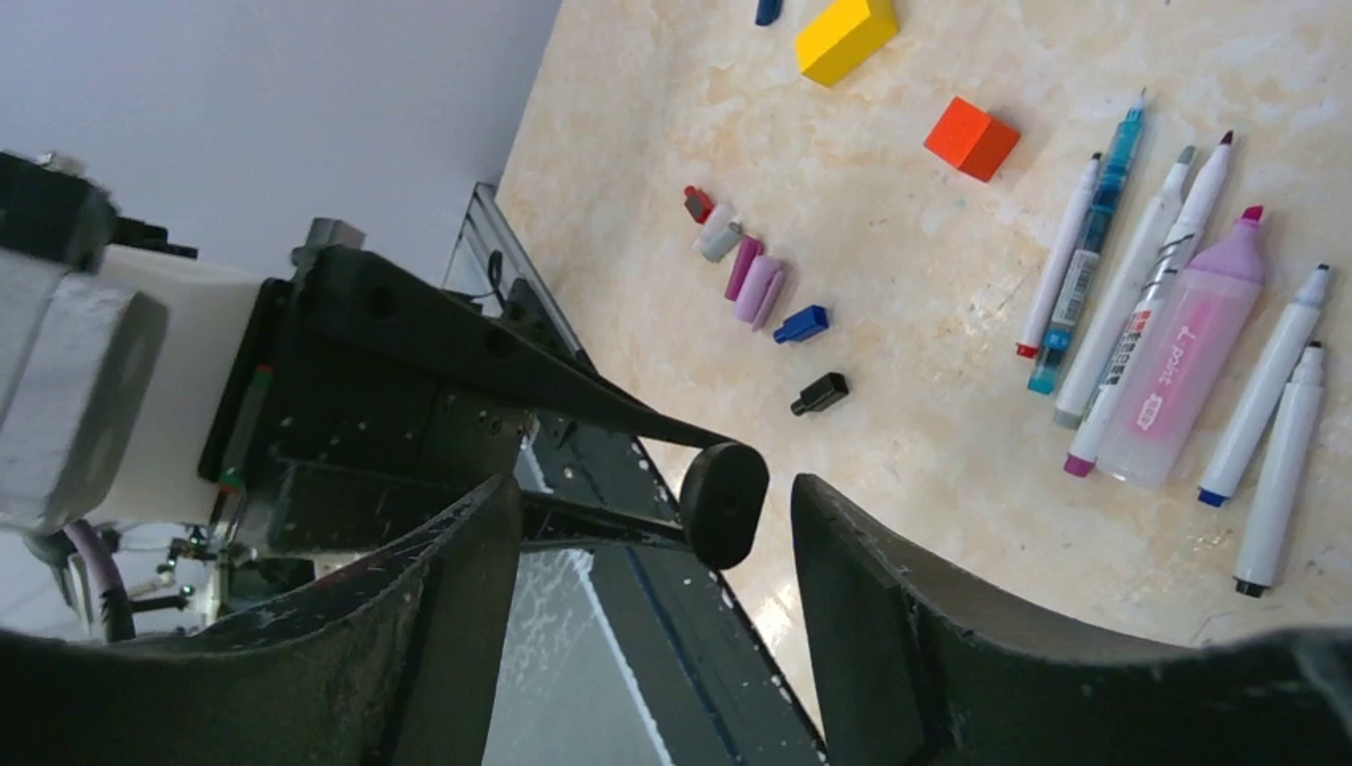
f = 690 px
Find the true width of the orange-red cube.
3.4cm, roughly.
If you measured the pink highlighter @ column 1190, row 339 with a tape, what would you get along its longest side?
Best guess, 10.3cm.
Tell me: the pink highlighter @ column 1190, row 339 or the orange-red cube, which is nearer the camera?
The pink highlighter sits closer.
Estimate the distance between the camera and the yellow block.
Approximately 36.3cm.
